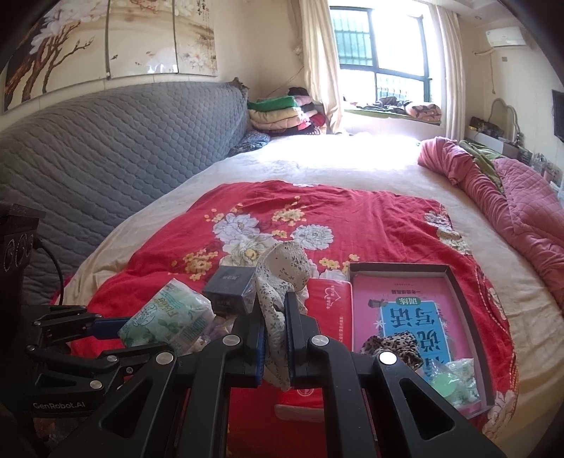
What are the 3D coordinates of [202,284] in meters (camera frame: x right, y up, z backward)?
(-0.153, -0.088, -0.421)

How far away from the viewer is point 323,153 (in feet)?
3.85

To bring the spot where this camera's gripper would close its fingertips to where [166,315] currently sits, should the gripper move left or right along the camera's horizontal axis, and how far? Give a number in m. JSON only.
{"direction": "left", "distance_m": 0.080}

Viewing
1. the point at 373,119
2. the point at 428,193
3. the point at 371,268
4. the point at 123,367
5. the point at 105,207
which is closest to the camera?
the point at 123,367

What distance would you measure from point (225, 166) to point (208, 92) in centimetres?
68.2

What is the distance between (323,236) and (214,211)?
1.147 ft

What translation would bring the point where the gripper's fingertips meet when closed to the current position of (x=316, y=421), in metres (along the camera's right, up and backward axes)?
(0.045, -0.177, -0.060)

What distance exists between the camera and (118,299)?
0.36m

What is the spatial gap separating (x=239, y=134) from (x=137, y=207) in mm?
1093

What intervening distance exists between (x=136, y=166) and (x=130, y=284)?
583 millimetres

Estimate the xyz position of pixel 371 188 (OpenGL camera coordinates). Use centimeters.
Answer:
(33.9, 19.2, -72.7)

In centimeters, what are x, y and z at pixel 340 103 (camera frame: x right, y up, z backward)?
(74.7, 164.1, -213.8)

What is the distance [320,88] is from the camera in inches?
83.01

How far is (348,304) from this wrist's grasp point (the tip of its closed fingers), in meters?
0.16

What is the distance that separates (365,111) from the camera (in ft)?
7.60

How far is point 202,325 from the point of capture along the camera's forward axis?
0.15 m

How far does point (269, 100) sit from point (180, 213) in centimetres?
165.0

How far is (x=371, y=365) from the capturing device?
0.07 m

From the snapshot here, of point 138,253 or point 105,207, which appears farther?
point 105,207

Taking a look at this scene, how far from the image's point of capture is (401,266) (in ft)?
1.20

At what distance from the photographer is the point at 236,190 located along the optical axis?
0.75 metres

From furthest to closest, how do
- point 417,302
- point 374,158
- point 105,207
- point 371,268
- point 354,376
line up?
point 374,158, point 105,207, point 371,268, point 417,302, point 354,376

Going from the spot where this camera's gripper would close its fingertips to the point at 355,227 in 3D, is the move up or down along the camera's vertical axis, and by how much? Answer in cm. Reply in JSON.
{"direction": "up", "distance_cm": 7.3}

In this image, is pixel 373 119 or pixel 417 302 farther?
pixel 373 119

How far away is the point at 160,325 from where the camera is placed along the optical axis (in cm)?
12.9

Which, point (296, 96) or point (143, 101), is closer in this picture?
point (143, 101)

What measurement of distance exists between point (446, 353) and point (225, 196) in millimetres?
744
